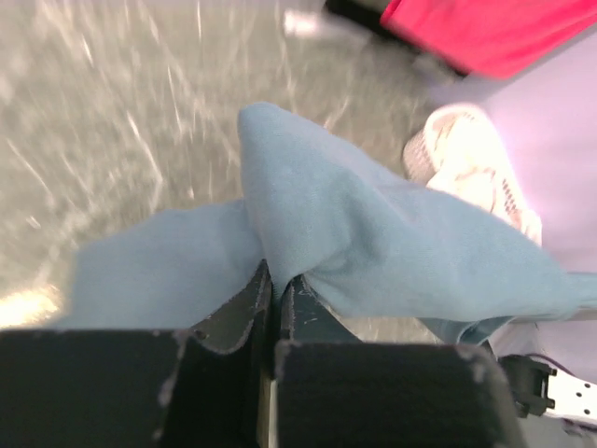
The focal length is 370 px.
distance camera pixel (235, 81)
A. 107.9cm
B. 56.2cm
B
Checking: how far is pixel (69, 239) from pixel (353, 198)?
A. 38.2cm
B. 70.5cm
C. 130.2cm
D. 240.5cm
A
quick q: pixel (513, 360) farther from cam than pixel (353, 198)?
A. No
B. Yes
B
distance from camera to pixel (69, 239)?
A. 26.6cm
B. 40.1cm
B
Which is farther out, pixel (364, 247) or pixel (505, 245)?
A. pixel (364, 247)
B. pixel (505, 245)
B
